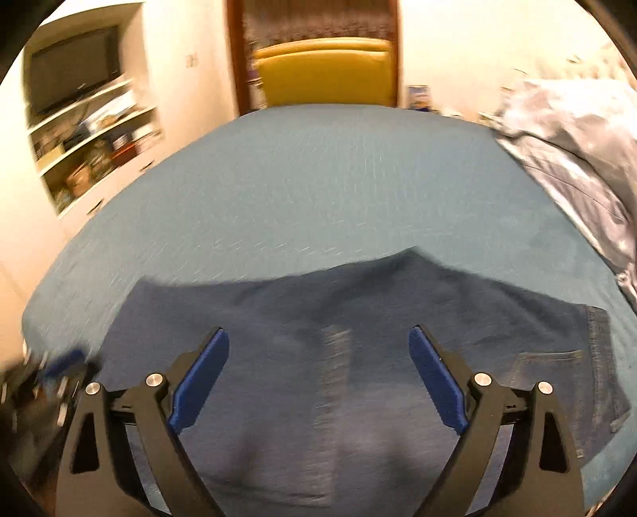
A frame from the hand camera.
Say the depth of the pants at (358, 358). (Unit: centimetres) Approx. 21.4 cm.
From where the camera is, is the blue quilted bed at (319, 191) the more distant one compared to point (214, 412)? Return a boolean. True
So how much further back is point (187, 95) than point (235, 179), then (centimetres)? Approx. 101.4 cm.
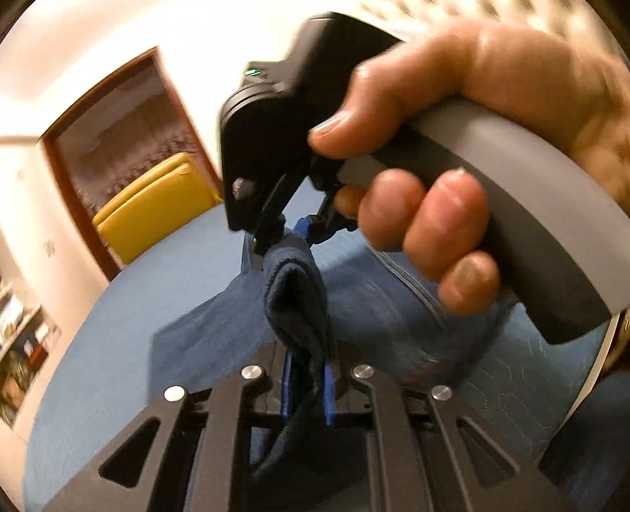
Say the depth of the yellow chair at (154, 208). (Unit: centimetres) Approx. 143.4 cm.
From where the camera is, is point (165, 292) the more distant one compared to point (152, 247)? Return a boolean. False
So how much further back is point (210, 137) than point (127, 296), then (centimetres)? Approx. 129.3 cm.
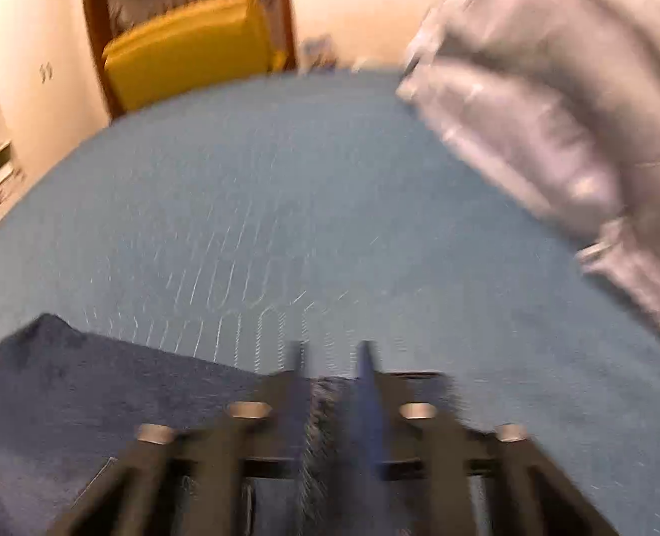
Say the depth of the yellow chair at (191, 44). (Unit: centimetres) Approx. 107.9 cm.
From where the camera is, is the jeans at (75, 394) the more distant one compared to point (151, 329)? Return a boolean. False
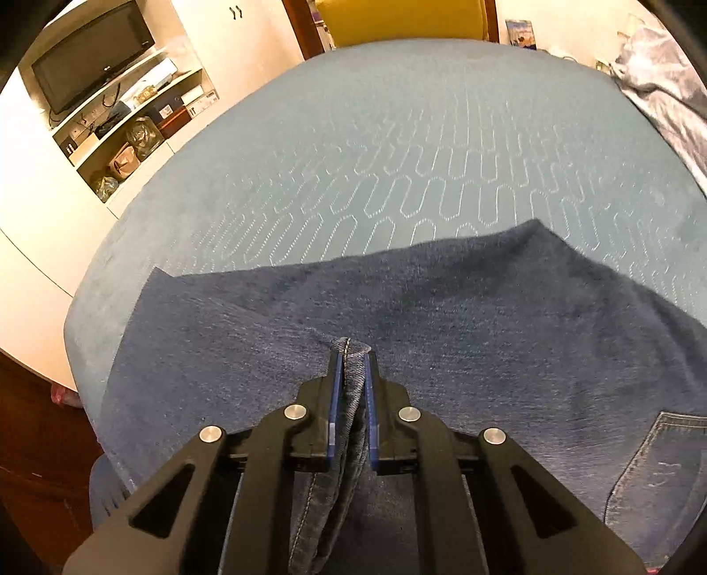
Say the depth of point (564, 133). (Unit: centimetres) Approx. 30.5 cm.
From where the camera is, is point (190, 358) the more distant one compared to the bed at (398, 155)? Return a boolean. False
